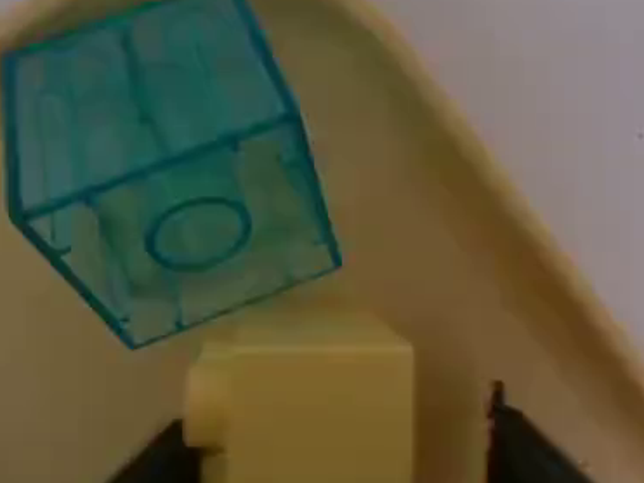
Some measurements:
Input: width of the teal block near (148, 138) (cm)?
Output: Best guess: 3.3 cm.
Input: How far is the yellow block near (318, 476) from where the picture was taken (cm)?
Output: Around 7.1 cm.
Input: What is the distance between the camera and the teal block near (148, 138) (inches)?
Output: Roughly 3.0 in.
